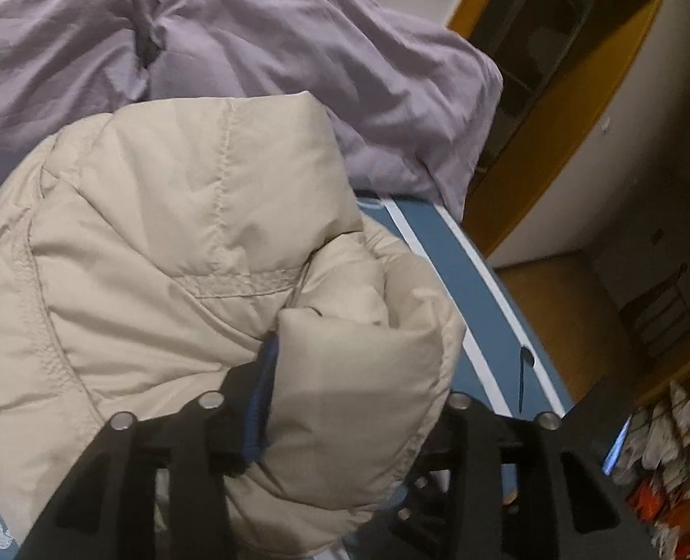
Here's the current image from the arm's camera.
The spot at (543, 172) lies at roughly 1177mm from the camera.
The lilac pillows located at (288, 36) has a depth from the camera of 277mm.
The distance of the spot at (545, 374) from the lilac pillows located at (288, 36) is about 594mm.
Checking the spot at (247, 451) against the beige puffer jacket located at (196, 290), the farther from the camera turns out to be the beige puffer jacket located at (196, 290).
The camera is separated from the spot at (198, 122) by 133mm.
Seen from the camera, the spot at (264, 499) lies at a depth of 82mm.
The spot at (545, 374) appears at a camera distance of 409mm.
A straight line from the beige puffer jacket located at (196, 290) to the spot at (294, 261) would be 47mm long.
